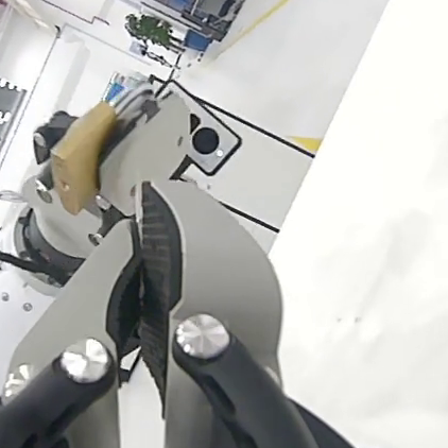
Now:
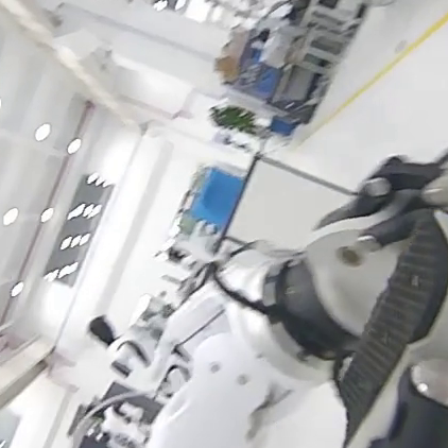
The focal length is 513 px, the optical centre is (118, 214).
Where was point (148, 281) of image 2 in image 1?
hidden
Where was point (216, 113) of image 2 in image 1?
[132, 21]
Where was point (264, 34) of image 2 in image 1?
out of view
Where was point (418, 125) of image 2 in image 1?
[313, 52]
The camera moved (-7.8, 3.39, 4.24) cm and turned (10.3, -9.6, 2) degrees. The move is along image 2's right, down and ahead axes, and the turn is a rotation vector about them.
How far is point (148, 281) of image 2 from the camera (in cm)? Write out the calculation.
In image 1: hidden, so can't triangulate
Depth by eye: about 621.1 cm
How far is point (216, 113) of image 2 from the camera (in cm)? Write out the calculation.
In image 1: (132, 21)
Lens distortion: small
With the camera's turn undone = (132, 21) rotated by (-10.3, 9.6, -2) degrees = (212, 117)
Shift in x = 212 - 216 = -4 px, too small to triangulate
Depth by eye: about 606.2 cm
